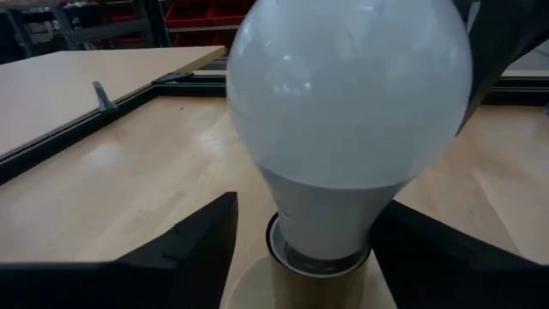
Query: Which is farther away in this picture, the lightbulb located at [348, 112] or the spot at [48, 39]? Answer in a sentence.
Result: The spot at [48, 39] is the farther one.
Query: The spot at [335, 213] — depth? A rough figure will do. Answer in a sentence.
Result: Its depth is about 72 mm.
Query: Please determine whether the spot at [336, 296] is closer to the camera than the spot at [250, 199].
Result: Yes.
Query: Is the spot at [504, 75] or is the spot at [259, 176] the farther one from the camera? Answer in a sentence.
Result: That's the spot at [504, 75].
